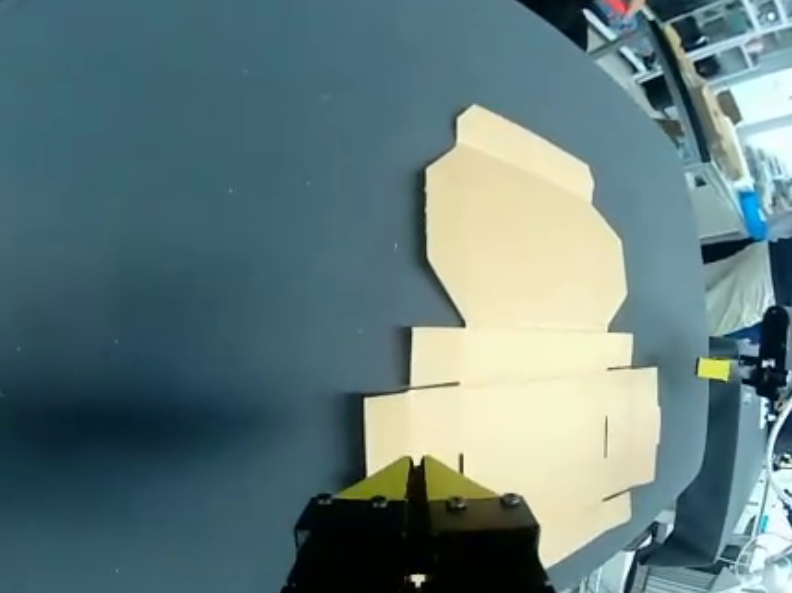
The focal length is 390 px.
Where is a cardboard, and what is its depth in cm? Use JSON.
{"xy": [445, 355], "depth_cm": 25.2}
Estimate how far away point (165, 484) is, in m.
0.152
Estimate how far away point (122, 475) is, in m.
0.140
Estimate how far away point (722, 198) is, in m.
1.182
